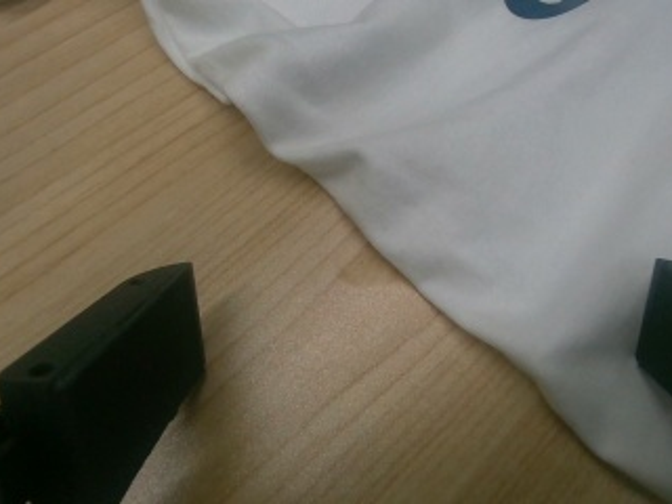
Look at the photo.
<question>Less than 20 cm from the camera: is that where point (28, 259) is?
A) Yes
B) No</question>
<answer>A</answer>
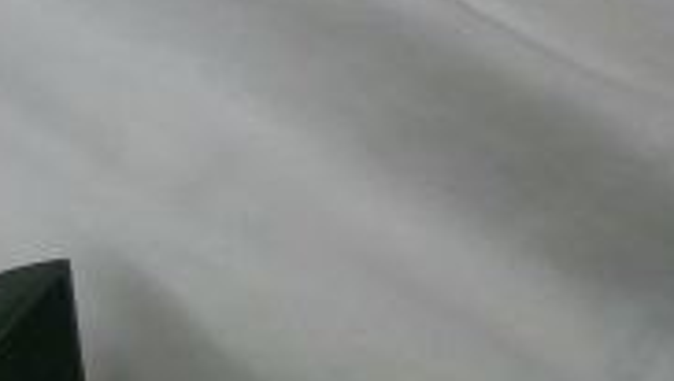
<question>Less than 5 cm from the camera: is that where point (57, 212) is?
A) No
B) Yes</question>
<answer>A</answer>
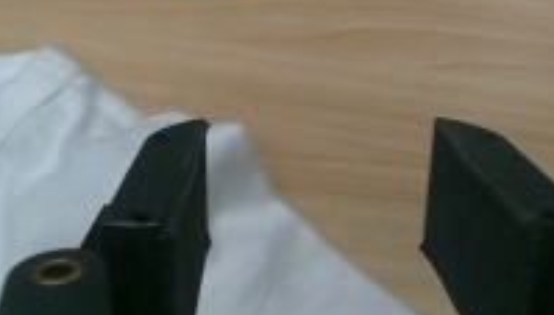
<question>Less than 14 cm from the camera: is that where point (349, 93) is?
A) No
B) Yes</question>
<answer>A</answer>
